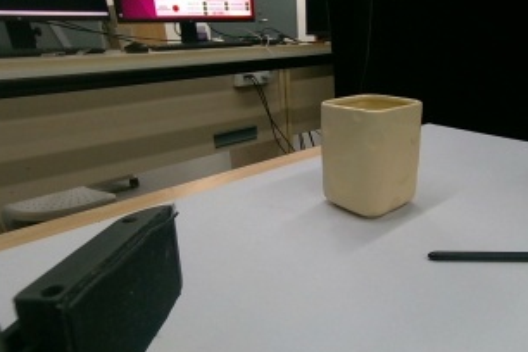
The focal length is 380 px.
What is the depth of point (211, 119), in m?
1.565
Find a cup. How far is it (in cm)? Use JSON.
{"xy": [371, 121], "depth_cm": 33.3}
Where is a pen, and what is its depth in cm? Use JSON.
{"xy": [437, 256], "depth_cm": 30.7}
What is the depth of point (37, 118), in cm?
118.1
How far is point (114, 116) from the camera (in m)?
1.323
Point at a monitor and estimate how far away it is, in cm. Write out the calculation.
Pixel: (188, 7)
Endpoints: (116, 15), (254, 15)
Size in the image = 254 - 116 = 138 px
True size: about 61.7 cm
Distance = focal length * true size / size in the image = 380 * 61.7 / 138 = 169.9 cm
